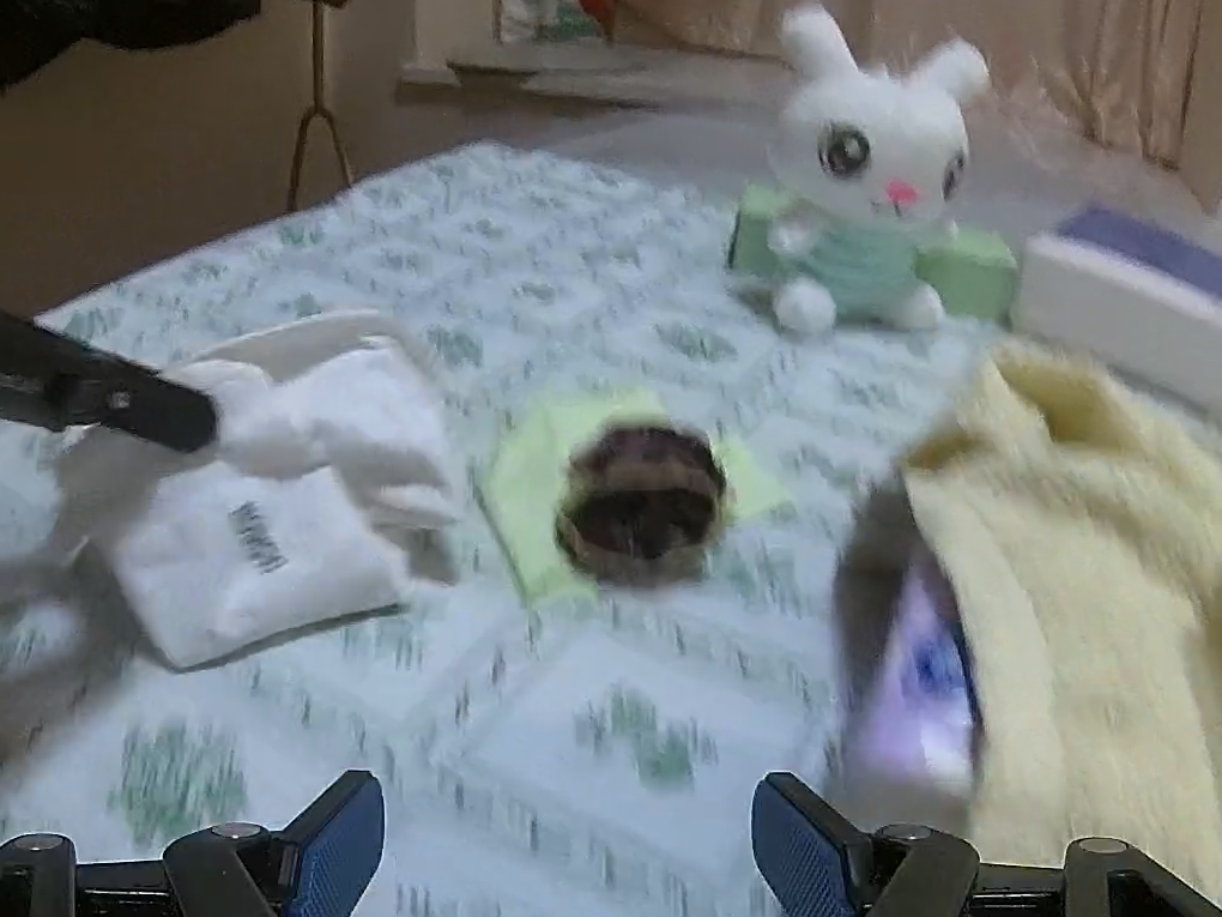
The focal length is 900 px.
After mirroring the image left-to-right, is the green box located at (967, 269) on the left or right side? left
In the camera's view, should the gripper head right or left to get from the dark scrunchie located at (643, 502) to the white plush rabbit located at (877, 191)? right
